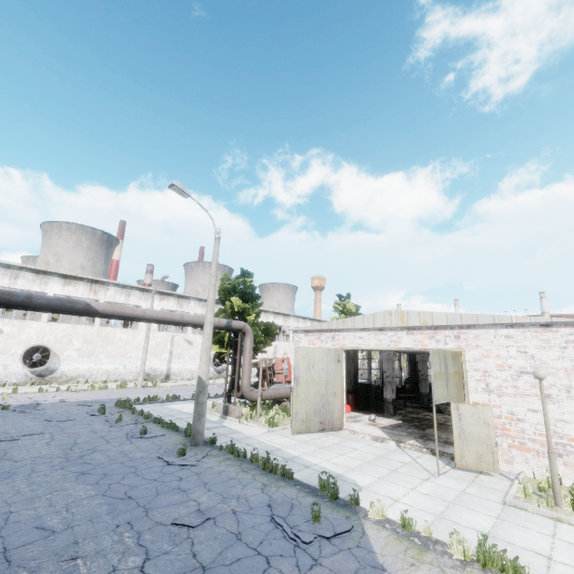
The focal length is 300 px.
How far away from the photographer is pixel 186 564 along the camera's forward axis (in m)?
5.15

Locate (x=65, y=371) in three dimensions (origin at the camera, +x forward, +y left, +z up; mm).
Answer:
(26827, 19940, -7717)

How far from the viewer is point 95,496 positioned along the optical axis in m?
7.32

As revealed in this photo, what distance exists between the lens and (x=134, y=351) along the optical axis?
31179 millimetres

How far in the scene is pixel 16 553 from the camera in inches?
207

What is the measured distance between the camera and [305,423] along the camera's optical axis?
1380 centimetres

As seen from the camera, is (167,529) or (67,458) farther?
(67,458)

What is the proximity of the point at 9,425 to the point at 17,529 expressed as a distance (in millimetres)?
10108

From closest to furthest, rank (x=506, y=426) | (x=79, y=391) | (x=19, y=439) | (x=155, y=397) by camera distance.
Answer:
1. (x=506, y=426)
2. (x=19, y=439)
3. (x=155, y=397)
4. (x=79, y=391)

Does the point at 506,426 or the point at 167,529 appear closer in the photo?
the point at 167,529

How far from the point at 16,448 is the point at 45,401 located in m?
10.5

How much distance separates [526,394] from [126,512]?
40.5 feet

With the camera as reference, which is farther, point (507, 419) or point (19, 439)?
point (19, 439)

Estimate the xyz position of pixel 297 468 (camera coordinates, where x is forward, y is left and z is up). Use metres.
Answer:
(9.66, -0.35, -5.90)

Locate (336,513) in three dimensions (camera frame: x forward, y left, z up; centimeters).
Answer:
(703, -117, -533)

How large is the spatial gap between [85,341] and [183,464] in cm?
2454

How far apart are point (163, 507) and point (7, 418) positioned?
13.0 meters

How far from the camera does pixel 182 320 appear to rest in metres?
14.9

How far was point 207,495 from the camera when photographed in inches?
300

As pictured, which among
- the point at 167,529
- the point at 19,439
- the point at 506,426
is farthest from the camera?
the point at 19,439

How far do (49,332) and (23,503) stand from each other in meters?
24.6

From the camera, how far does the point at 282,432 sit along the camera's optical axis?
14017 mm

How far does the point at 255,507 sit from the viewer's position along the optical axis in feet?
23.4
